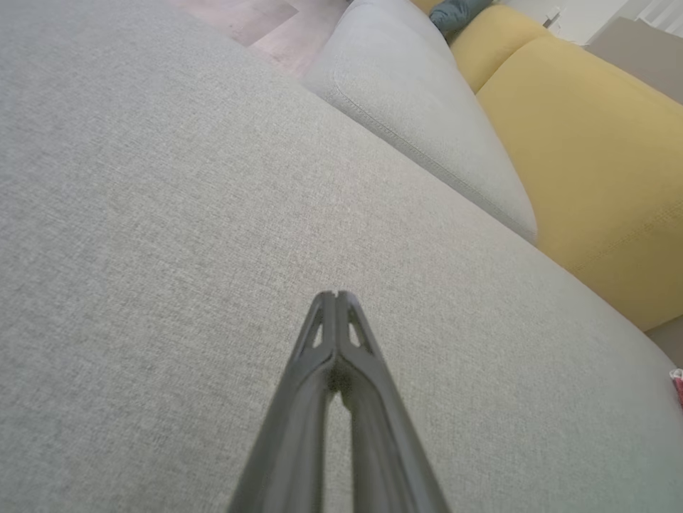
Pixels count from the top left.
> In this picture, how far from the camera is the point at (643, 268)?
656 millimetres
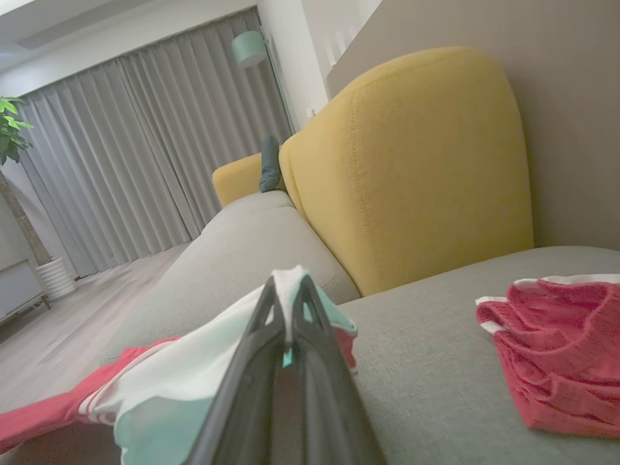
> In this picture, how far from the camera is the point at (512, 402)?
221 millimetres
